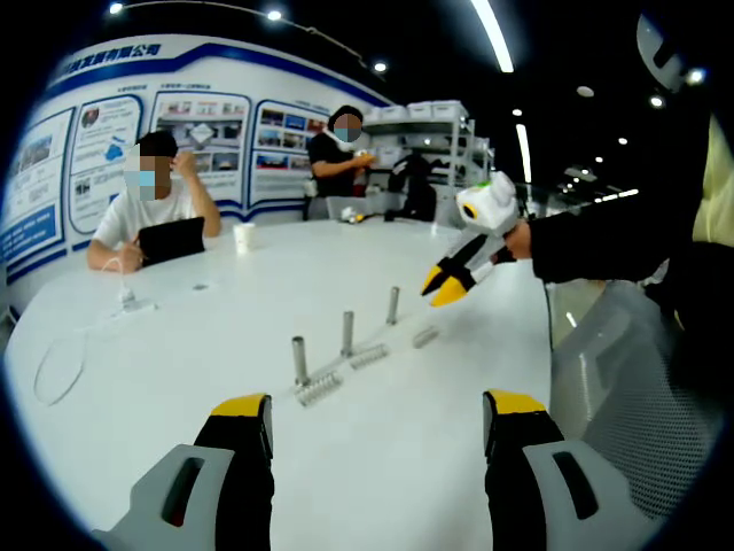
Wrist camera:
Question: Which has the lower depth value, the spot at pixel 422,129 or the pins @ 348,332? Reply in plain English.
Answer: The pins @ 348,332 is nearer the lens.

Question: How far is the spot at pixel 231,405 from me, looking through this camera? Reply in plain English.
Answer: Looks like 0.08 m.

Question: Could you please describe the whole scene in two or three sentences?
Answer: A large white table holds a few upright metal pins, some coiled springs, a white cup and a white cable, with the yellow-tipped jaws of a gripper at the bottom of the view. A person in a white shirt sits at the table with a dark tablet-like device, another person in dark clothing stands farther back, and someone on the right holds a white gripper with black and yellow tips. Behind them are a wall covered in blue and white information panels and a shelf with white bins.

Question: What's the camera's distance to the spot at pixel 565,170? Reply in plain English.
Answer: 3.03 m from the camera.

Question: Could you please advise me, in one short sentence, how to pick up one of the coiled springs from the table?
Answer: Grip it gently across its sides so that it doesn't bend or roll away.

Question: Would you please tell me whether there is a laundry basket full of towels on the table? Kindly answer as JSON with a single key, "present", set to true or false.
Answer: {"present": false}

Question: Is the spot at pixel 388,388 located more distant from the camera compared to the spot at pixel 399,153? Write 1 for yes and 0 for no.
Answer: 0

